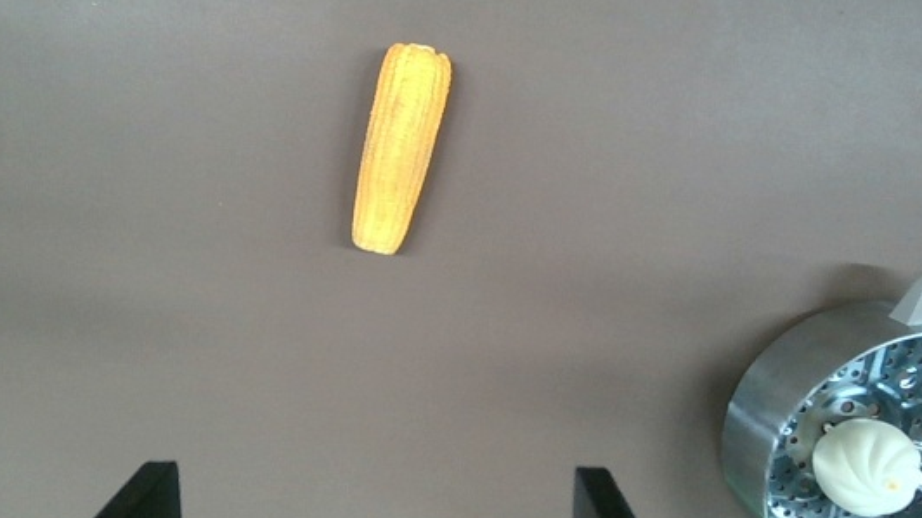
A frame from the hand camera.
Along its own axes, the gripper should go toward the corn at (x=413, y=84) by 0.4 cm right and 13.1 cm up.
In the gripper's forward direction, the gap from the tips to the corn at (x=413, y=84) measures 32.3 cm.
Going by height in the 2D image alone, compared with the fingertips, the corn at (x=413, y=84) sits higher.
